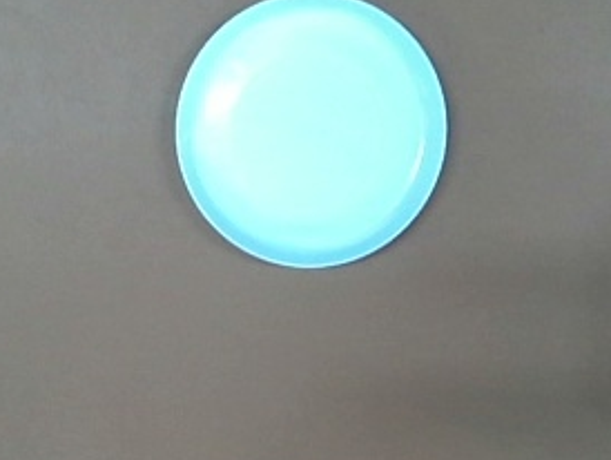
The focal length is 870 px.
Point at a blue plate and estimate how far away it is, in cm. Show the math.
Pixel: (311, 128)
Edge pixels: (177, 129), (444, 129)
Apparent span = 444 - 177 = 267 px
Actual span: about 18.5 cm
Distance = focal length * actual span / apparent span = 870 * 18.5 / 267 = 60.3 cm
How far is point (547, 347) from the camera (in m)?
0.629
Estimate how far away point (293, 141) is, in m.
0.605
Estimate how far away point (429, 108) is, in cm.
59.2
